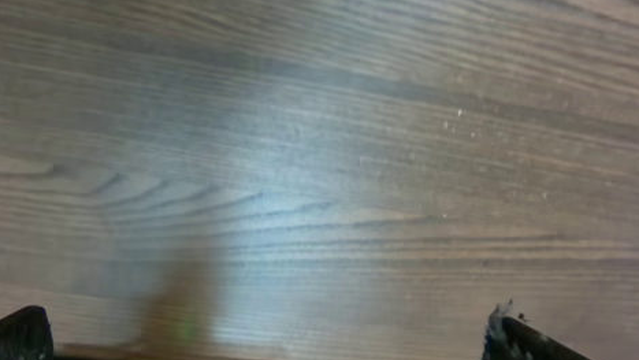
Q: How far do you reckon the surface at (472,334) is from the surface at (114,294)? Say it as you would aloud.
A: twelve inches
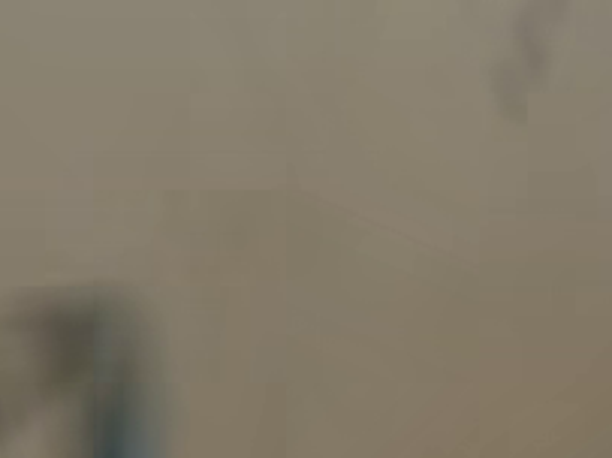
Q: How far do you reckon the surface at (336,55) is from the surface at (309,182)? Say it as you would aloud.
A: three inches
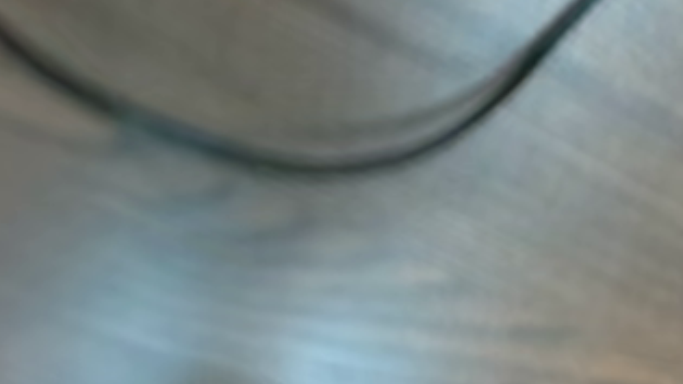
Q: How far do you reckon the surface at (259,87) is from the surface at (482,313)? Say it as you would aloud.
A: five inches
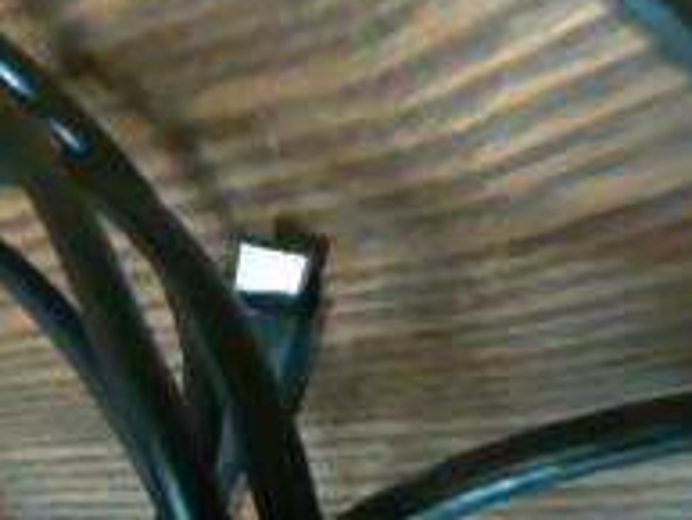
Q: How far do you reckon the surface at (493,1) is from the surface at (349,166)? Say it as you would aloud.
A: one inch
